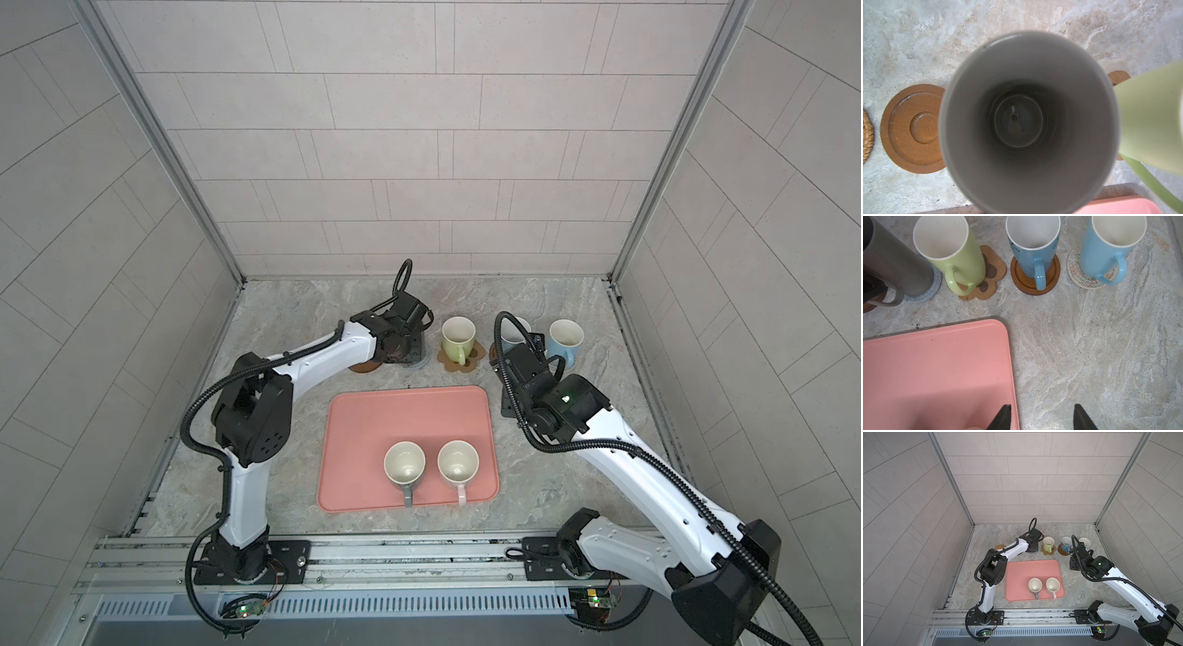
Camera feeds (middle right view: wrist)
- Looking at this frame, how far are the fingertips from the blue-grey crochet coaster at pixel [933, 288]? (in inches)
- The fingertips are 13.5in from the blue-grey crochet coaster at pixel [933, 288].
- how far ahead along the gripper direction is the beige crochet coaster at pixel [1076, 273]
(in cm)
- Approximately 27.0cm.
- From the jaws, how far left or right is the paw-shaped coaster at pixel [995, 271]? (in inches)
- Approximately 3.7in to the left.
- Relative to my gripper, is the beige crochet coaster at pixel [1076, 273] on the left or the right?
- I'm going with right.
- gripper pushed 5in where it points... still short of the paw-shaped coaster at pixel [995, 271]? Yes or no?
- yes
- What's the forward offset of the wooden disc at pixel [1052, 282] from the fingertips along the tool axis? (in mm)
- Roughly 255mm ahead of the tips.
